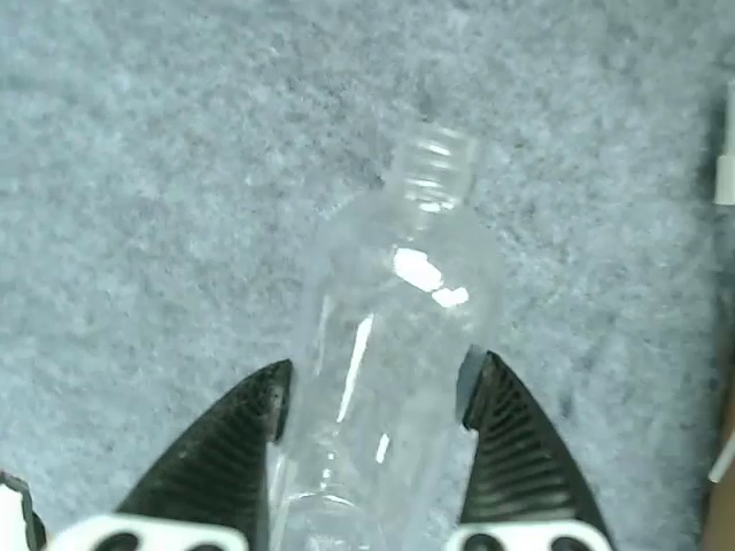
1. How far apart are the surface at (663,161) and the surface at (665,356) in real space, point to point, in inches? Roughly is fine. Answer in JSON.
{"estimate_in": 3}
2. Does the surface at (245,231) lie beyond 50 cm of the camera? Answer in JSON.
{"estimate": false}
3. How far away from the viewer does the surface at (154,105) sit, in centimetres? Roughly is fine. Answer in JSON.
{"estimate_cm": 19}
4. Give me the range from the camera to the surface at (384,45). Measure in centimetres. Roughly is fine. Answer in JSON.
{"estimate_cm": 18}
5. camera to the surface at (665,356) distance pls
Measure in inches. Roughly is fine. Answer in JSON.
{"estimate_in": 8}
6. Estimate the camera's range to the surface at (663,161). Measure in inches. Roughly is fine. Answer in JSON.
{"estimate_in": 7}
